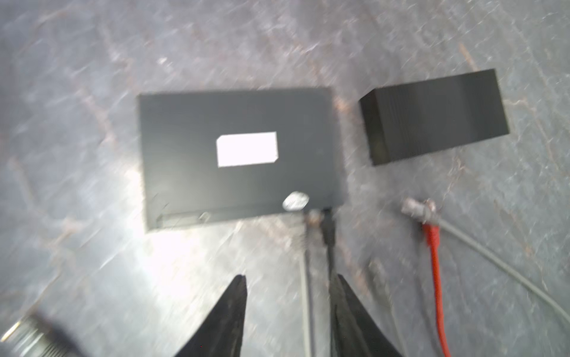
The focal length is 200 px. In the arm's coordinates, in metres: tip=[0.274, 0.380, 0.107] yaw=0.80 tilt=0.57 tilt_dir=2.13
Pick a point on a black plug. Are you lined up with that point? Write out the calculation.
Black plug: pixel (327, 224)
Spot straight below the gripper: (270, 238)
Error right in the picture: about 0.048 m
Error up in the picture: about 0.013 m
Picture right, in the arm's axes = (cos(yaw), sin(yaw)) = (cos(0.80), sin(0.80)) = (0.697, 0.717)
Picture up, in the arm's axes = (-sin(yaw), cos(yaw)) = (-0.717, 0.697)
Move = error right * picture right + error up * picture up = 0.048 * (0.697, 0.717) + 0.013 * (-0.717, 0.697) = (0.024, 0.043) m
Target = tip + move = (0.274, 0.380) + (0.024, 0.043) = (0.298, 0.423) m
Length of the move = sqrt(0.024^2 + 0.043^2) = 0.049 m
Lined up (within 0.02 m)? 0.049 >= 0.02, so no
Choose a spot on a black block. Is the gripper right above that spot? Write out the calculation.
Black block: pixel (432, 117)
Spot straight below the gripper: (270, 238)
Error right in the picture: about 0.151 m
Error up in the picture: about 0.105 m
Picture right, in the arm's axes = (cos(yaw), sin(yaw)) = (cos(0.80), sin(0.80)) = (0.697, 0.717)
Picture up, in the arm's axes = (-sin(yaw), cos(yaw)) = (-0.717, 0.697)
Move = error right * picture right + error up * picture up = 0.151 * (0.697, 0.717) + 0.105 * (-0.717, 0.697) = (0.030, 0.181) m
Target = tip + move = (0.274, 0.380) + (0.030, 0.181) = (0.304, 0.561) m
Length of the move = sqrt(0.030^2 + 0.181^2) = 0.183 m
Lined up (within 0.02 m)? 0.183 >= 0.02, so no
